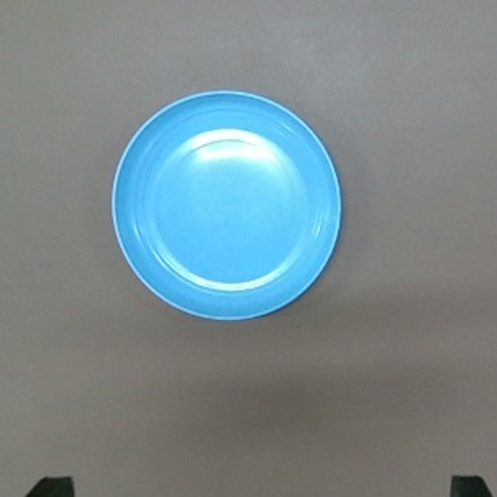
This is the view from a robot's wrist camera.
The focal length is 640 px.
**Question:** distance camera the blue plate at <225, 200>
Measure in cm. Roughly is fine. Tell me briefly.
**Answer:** In camera coordinates, the blue plate at <225, 200> has a depth of 56 centimetres.

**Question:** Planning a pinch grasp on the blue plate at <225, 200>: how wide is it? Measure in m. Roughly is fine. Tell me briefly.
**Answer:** For the blue plate at <225, 200>, the width is 0.20 metres.

